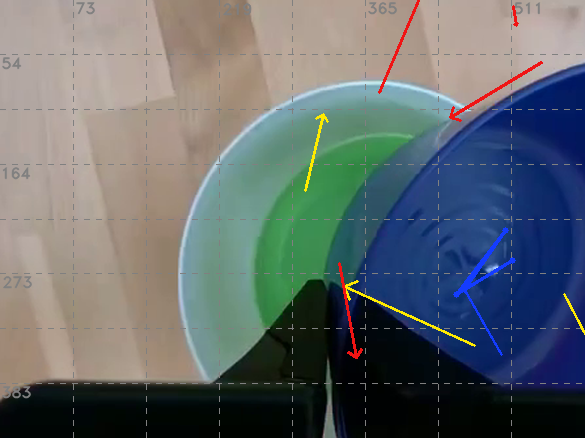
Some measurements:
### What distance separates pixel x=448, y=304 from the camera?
around 5.7in

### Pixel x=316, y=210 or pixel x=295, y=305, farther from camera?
pixel x=316, y=210

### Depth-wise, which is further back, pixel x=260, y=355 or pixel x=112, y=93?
pixel x=112, y=93

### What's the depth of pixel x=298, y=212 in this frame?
around 7.9in

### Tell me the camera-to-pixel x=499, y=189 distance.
around 5.4in

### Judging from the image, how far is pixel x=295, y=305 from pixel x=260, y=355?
around 0.9in

